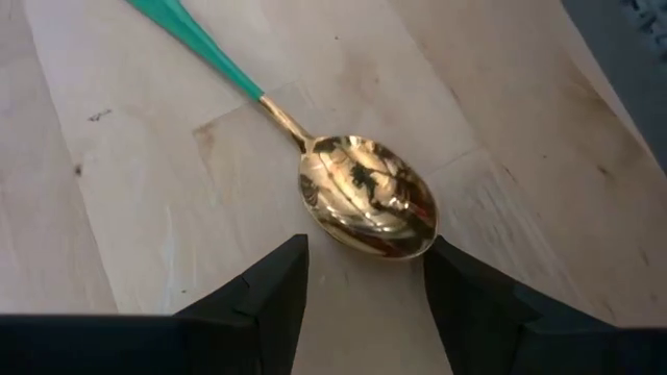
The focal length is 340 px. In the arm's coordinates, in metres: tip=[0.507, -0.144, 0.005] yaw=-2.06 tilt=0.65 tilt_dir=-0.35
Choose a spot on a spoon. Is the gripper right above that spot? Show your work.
Spoon: pixel (367, 211)
Where the gripper would land: (367, 246)
Error right in the image ≈ 0.001 m
Error up in the image ≈ 0.007 m
Image right, in the arm's axes = (cos(yaw), sin(yaw)) = (cos(-2.06), sin(-2.06)) = (-0.470, -0.883)
Image up, in the arm's axes = (-sin(yaw), cos(yaw)) = (0.883, -0.470)
Move = error right * image right + error up * image up = 0.001 * (-0.470, -0.883) + 0.007 * (0.883, -0.470) = (0.006, -0.004) m
New position = tip + move = (0.507, -0.144) + (0.006, -0.004) = (0.513, -0.148) m
Length of the move = sqrt(0.006^2 + (-0.004)^2) = 0.007 m
Lined up (within 0.02 m)? 0.007 < 0.02, so yes
